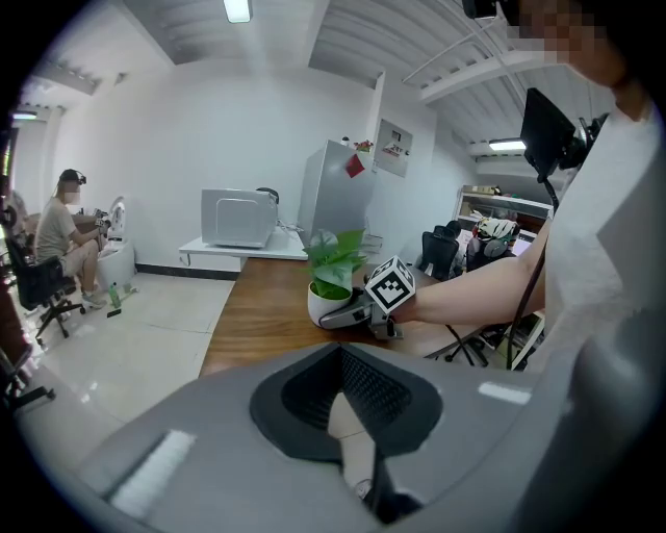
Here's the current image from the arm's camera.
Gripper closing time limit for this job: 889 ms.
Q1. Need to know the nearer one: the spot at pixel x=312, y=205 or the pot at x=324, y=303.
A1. the pot at x=324, y=303

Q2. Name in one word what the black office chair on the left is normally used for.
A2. Sitting

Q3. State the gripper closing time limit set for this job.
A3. The gripper closing time limit is 889 ms.

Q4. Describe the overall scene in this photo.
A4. The photo shows a bright indoor workspace with white walls and a glossy tiled floor, seen through a wide-angle lens. A person on the right reaches toward a potted plant on a wooden table with a device carrying a black-and-white marker cube. Another person sits on the left, and office chairs and shelves are visible in the background.

